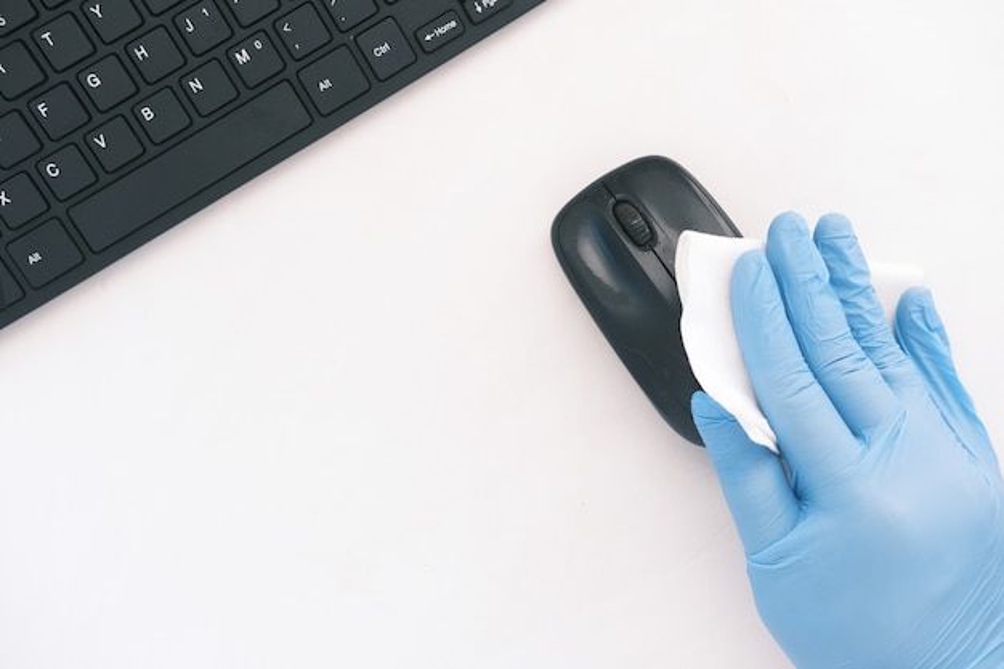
**Question:** What is the Euclidean distance between the black computer mouse located at (639,271) and the white tissue located at (720,329), in centimetres? Roughly is fine. Say it as you would aloud.
**Answer:** four centimetres

**Question:** Measure the straight-line distance from the point at (764,68) to the keyboard key located at (191,167). Measure in centimetres. Roughly is fine. Say it as you would aloud.
**Answer:** twenty-one centimetres

**Question:** How long would a straight line from the point at (79,81) to the point at (417,401) be, in centimetres? Roughly is fine. Say it as you would aloud.
**Answer:** sixteen centimetres

**Question:** Distance of the white tissue from the lens, in centimetres? Roughly is fine. Say it as you would aloud.
**Answer:** forty-four centimetres

**Question:** distance from camera to the black computer mouse, in centimetres? Roughly is fine. Say it as you would aloud.
**Answer:** forty-five centimetres

**Question:** Find the depth of the point at (764,68). Measure in centimetres. Roughly is fine. Say it as you would aloud.
**Answer:** forty-seven centimetres

**Question:** How far does the point at (417,401) lie from the point of view of this shot, in centimetres? Roughly is fine. Say it as you would aloud.
**Answer:** forty-seven centimetres

